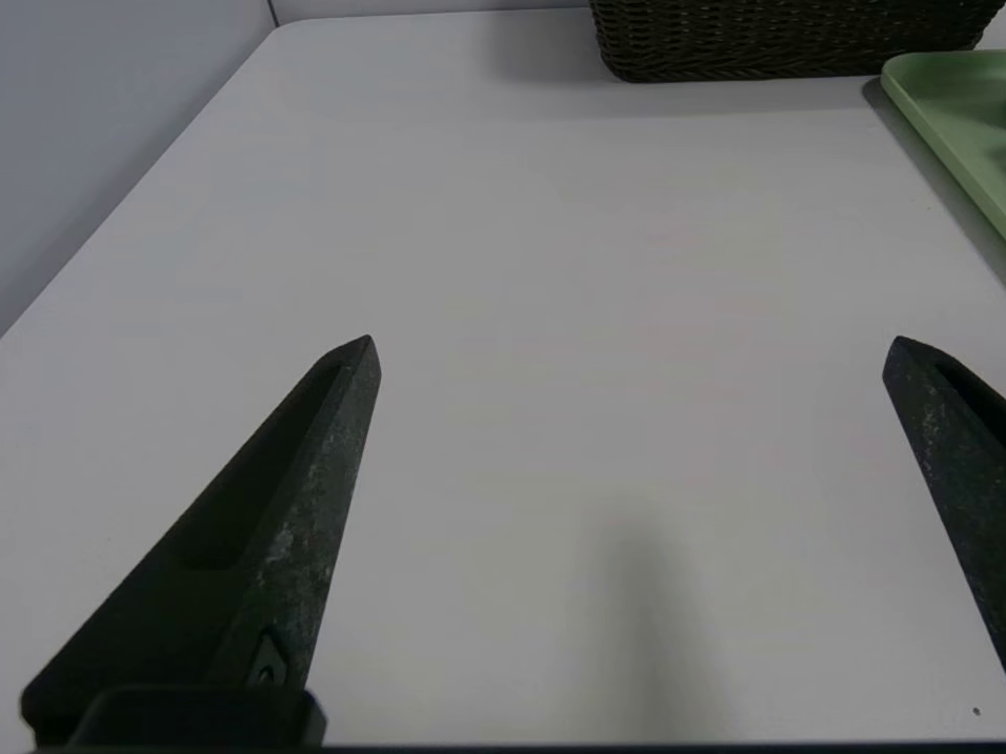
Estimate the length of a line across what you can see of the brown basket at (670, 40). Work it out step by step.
Real span ≈ 23.0 cm
Opposite edges: (599, 41), (977, 41)
Apparent span = 977 − 599 = 378 px
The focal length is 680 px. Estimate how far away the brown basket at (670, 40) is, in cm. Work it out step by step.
Distance = focal length × real span / apparent span = 680 × 23.0 / 378 = 41.4 cm
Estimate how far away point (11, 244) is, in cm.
29.9
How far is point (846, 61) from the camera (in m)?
0.419
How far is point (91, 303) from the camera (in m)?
0.296
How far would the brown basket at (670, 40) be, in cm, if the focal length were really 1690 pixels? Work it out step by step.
Distance = focal length × real span / apparent span = 1690 × 23.0 / 378 = 102.8 cm
